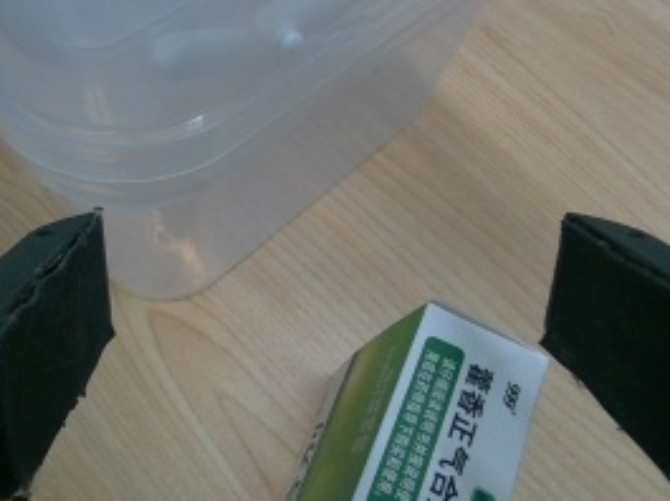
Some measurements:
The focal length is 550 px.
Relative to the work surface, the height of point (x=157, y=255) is 31 millimeters.
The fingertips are 100 millimeters off the work surface.
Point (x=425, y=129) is 0 millimeters above the work surface.
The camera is 202 millimeters above the work surface.
